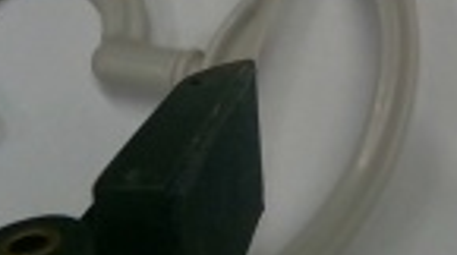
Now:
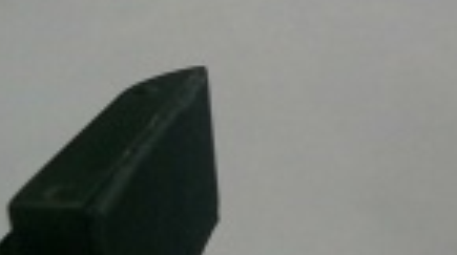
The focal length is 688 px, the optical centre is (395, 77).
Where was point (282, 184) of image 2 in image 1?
out of view
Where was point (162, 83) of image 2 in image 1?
on the gripper
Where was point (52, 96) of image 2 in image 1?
out of view
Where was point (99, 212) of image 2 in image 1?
on the gripper
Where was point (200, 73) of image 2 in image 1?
on the gripper
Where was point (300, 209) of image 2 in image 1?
out of view
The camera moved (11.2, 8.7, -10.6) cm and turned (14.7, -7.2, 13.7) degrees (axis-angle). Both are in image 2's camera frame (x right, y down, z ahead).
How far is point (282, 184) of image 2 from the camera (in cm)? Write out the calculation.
In image 1: out of view, so can't triangulate
Depth by eye ≈ 20.4 cm
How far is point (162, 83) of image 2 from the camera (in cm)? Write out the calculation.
In image 1: it moves with the camera, so can't triangulate
Depth by eye ≈ 9.4 cm
